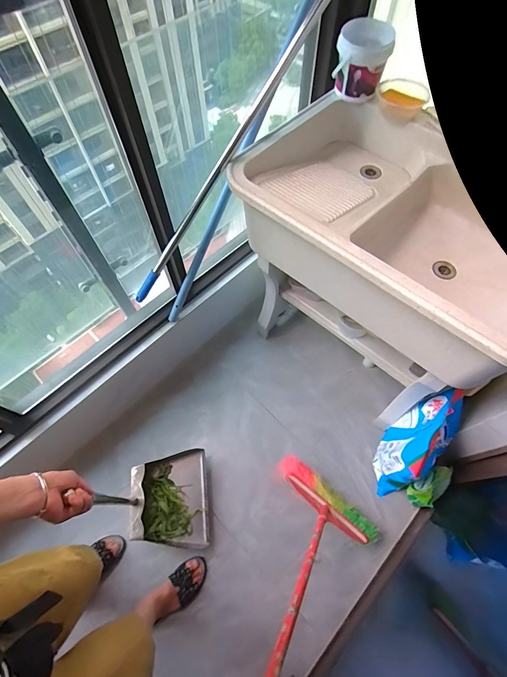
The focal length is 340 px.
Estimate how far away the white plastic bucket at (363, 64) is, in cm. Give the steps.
Edges: (376, 18), (348, 100)
Real span ≈ 24.5 cm
Span in pixels = √((376 − 348)² + (100 − 18)²) = 87 px
Distance = focal length × real span ÷ span in pixels = 340 × 24.5 ÷ 87 = 95.7 cm
